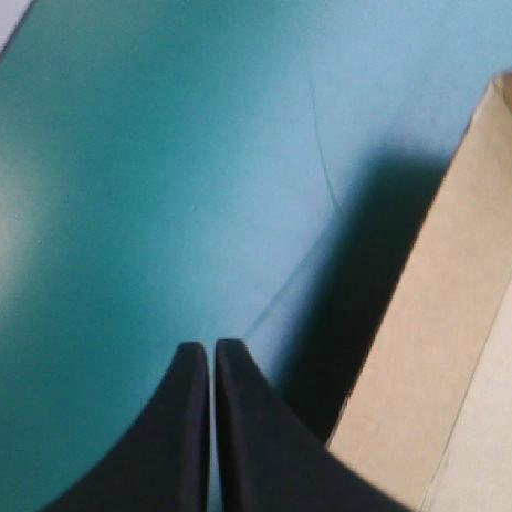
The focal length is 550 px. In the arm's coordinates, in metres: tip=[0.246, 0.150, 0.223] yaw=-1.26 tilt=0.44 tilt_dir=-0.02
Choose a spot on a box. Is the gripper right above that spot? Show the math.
Box: pixel (451, 422)
Where the gripper would land: (161, 319)
Offset right in the image ~ 0.151 m
Offset up in the image ~ -0.060 m
Image right, in the arm's axes = (cos(yaw), sin(yaw)) = (cos(-1.26), sin(-1.26)) = (0.306, -0.952)
Image up, in the arm's axes = (-sin(yaw), cos(yaw)) = (0.952, 0.306)
Move = offset right * image right + offset up * image up = 0.151 * (0.306, -0.952) + (-0.060) * (0.952, 0.306) = (-0.011, -0.162) m
Goal = tip + move = (0.246, 0.150) + (-0.011, -0.162) = (0.235, -0.012) m
Distance to move = sqrt((-0.011)**2 + (-0.162)**2) = 0.162 m
Lined up (within 0.02 m)? 0.162 >= 0.02, so no
